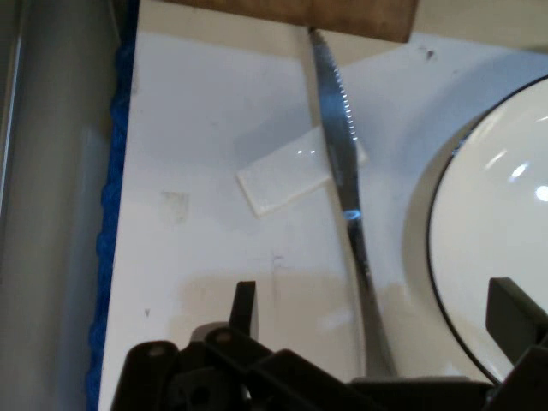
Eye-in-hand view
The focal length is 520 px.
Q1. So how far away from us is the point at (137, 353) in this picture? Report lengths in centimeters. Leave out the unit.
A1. 11.9

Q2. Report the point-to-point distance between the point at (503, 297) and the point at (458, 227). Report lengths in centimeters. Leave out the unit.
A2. 12.8

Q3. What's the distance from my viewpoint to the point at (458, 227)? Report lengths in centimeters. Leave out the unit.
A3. 28.1

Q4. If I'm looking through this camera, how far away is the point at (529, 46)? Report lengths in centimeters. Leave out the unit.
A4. 29.6

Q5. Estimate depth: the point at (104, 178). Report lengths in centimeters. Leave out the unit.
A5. 68.3

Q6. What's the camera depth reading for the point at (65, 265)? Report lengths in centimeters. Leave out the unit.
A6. 62.7

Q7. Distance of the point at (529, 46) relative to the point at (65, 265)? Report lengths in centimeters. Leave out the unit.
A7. 54.0

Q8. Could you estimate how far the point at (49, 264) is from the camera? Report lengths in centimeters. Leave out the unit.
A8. 59.5

